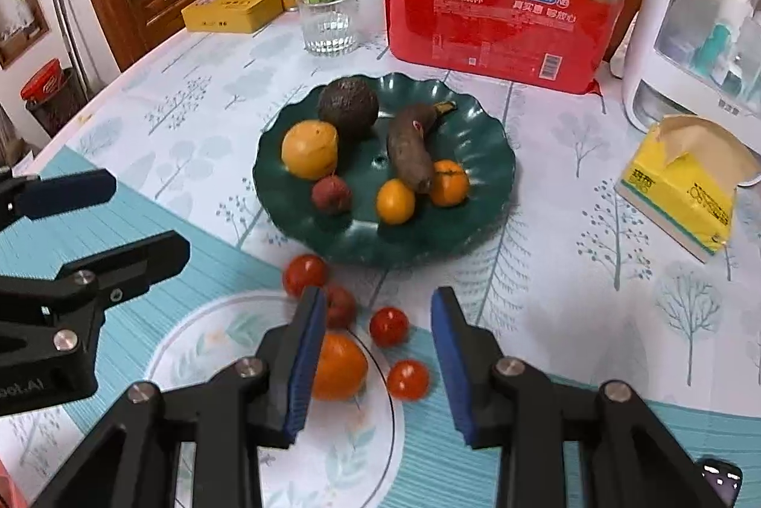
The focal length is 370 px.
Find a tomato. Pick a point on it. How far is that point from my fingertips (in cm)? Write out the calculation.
Where the fingertips would meet: at (380, 302), depth ≈ 12.9 cm
Tomato: at (387, 326), depth ≈ 23.6 cm
Forward = object depth - fingertip depth = 23.6 - 12.9 = 10.7 cm
Right of the fingertips ≈ 0.6 cm
Down from the fingertips ≈ 4.7 cm
Distance = sqrt(forward^2 + right^2 + down^2) = sqrt(10.7^2 + 0.6^2 + 4.7^2) = 11.7 cm
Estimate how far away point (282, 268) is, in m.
0.290
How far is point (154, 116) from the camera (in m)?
0.428
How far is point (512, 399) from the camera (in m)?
0.068
